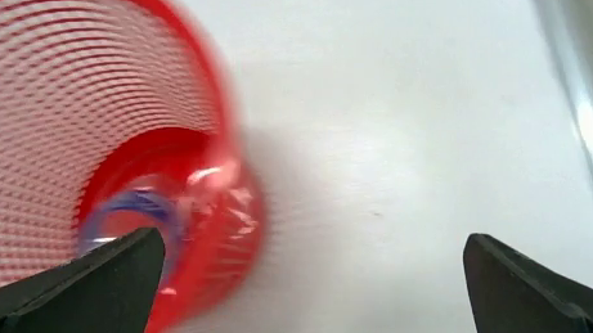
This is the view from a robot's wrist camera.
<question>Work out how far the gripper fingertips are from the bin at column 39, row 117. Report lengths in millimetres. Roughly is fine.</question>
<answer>About 352 mm straight-line.</answer>
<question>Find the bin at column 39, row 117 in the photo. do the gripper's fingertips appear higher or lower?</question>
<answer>In the photo, the gripper's fingertips appear lower than the bin at column 39, row 117.</answer>
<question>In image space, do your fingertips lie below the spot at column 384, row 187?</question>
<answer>Yes.</answer>
